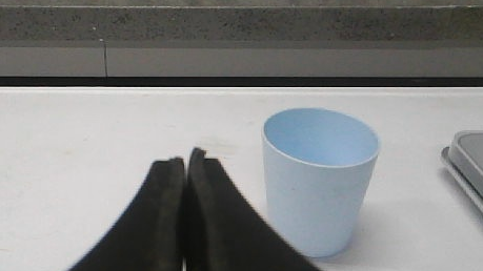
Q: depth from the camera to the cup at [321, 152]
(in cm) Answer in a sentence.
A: The estimated depth of the cup at [321, 152] from the camera is 38.5 cm.
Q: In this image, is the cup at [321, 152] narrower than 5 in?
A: yes
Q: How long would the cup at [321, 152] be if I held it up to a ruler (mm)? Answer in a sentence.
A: The physical length of the cup at [321, 152] comes to roughly 103 mm.
